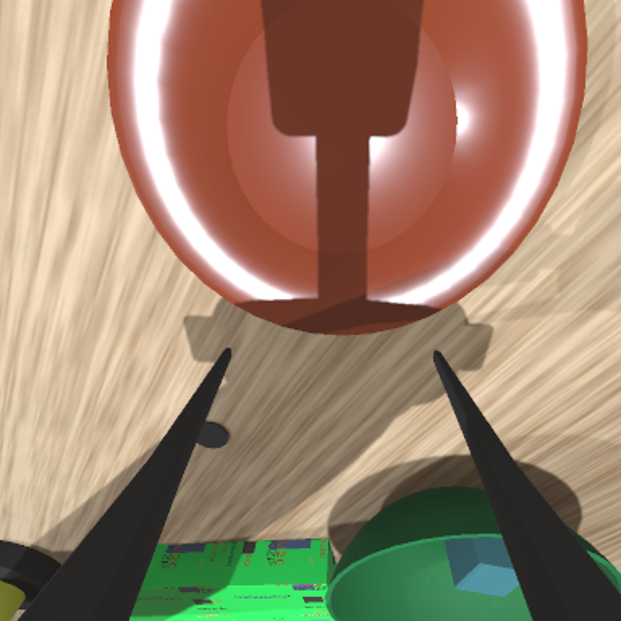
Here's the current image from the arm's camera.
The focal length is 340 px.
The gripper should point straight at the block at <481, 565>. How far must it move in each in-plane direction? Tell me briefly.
It needs 8.8 cm to the right and 13.9 cm down.
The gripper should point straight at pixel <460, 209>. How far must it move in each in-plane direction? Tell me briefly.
It needs 4.7 cm to the right and 5.9 cm up.
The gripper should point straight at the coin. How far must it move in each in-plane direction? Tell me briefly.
It needs 7.2 cm to the left and 8.0 cm down.
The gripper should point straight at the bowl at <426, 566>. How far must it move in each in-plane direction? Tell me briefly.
It needs 7.3 cm to the right and 21.4 cm down.
